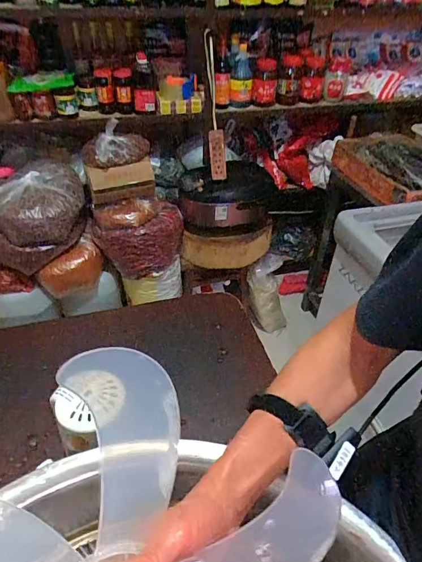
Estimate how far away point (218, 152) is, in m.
1.377
